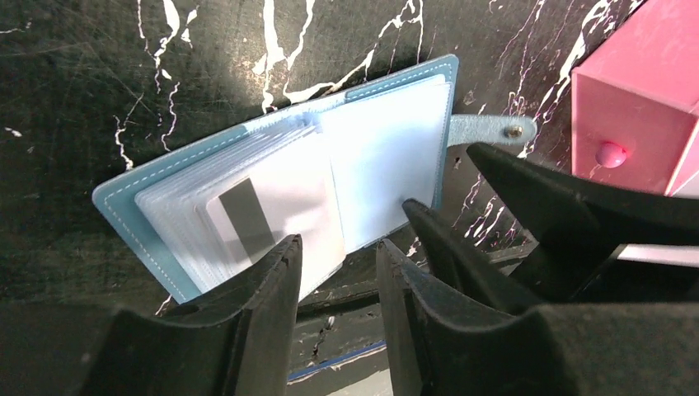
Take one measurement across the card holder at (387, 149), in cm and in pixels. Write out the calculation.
Physical span ≈ 19.7 cm
Edges: (144, 265), (494, 115)
Span in the image = √((494 − 144)² + (265 − 115)²) = 381 px
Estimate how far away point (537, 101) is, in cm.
24.1
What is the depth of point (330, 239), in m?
0.183
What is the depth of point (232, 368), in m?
0.059
